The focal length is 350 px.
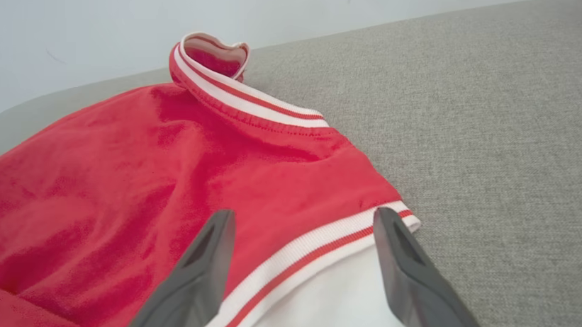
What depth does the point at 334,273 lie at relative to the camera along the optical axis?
0.435 feet

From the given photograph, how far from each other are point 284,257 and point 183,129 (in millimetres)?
112

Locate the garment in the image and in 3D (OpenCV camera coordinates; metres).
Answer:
(111, 191), at (-0.098, 0.016, 0.194)

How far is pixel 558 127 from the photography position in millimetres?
158

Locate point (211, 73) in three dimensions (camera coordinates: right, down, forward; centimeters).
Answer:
(-4.5, -5.2, 21.1)

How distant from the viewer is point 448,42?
0.873 ft

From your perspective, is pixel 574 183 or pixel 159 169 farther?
pixel 159 169

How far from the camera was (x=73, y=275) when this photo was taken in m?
0.163

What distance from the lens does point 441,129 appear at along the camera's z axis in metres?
0.181

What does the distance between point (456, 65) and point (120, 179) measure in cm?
22.3

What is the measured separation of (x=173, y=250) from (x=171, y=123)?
0.085 m

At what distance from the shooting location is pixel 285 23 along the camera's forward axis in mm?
553

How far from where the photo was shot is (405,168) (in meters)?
0.167

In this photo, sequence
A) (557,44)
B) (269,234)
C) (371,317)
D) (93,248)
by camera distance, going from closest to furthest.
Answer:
(371,317) → (269,234) → (93,248) → (557,44)

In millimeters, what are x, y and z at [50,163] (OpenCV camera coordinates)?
(-144, 0, 215)

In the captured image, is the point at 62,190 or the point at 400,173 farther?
the point at 62,190

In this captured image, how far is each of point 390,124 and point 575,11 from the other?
0.663ft

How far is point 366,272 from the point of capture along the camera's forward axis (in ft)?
0.424
